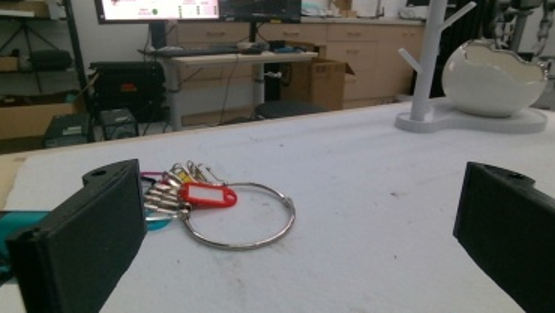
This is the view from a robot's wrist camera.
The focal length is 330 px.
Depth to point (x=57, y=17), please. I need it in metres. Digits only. 2.46
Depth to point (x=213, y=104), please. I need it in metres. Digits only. 2.05
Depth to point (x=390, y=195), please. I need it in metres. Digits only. 0.29
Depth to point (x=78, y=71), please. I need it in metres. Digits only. 2.45
